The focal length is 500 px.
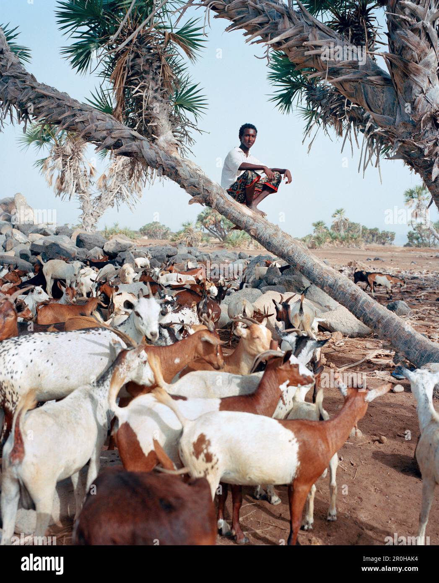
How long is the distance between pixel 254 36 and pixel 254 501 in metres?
6.44

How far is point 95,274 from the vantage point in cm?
1252

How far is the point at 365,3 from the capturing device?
9.88 meters

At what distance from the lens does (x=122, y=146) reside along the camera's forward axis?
8852 millimetres

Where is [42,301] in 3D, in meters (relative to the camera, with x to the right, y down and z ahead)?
(-3.23, 0.18, 9.22)

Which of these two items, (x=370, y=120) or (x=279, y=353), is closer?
(x=279, y=353)

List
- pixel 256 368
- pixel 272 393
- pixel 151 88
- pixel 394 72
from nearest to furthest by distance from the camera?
1. pixel 272 393
2. pixel 256 368
3. pixel 394 72
4. pixel 151 88

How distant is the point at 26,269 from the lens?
15.5m

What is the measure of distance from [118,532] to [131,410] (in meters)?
1.34

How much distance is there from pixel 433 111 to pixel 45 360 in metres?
5.84

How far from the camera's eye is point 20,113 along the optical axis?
9.52m

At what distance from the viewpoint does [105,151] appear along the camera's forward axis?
1891cm

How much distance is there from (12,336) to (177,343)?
2.07 m

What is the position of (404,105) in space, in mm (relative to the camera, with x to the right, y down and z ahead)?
(2543, -2557, 6938)

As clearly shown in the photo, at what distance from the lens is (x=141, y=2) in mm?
10133

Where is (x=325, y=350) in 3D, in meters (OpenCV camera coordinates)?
(1.96, 1.10, 9.35)

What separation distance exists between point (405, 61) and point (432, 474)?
535 centimetres

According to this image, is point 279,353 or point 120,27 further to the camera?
point 120,27

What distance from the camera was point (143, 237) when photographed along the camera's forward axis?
61.9m

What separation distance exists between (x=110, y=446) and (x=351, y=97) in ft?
20.3

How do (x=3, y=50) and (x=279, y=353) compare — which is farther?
(x=3, y=50)

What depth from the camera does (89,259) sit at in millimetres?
15312

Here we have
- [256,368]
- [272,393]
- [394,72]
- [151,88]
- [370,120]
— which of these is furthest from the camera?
[151,88]
